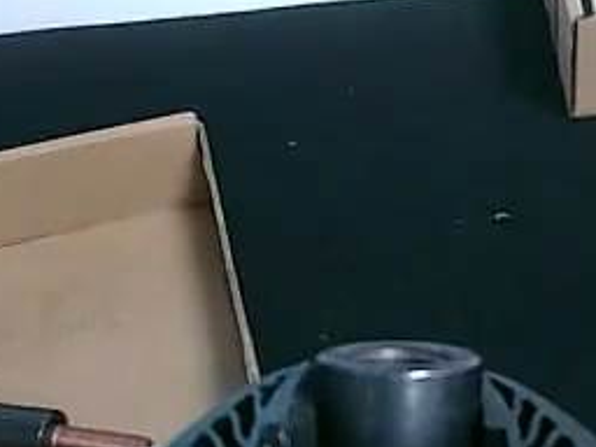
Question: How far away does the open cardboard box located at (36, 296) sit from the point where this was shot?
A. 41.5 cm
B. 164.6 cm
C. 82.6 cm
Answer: A.

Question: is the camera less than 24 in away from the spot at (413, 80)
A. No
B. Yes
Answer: B.

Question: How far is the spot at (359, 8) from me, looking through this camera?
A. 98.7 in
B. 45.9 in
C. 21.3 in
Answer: C.

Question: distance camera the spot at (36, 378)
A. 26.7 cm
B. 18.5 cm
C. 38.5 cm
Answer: C.

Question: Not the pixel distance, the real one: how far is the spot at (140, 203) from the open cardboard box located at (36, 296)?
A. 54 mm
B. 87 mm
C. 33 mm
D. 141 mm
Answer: A.

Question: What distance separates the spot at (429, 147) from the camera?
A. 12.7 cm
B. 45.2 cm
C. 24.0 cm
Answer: B.

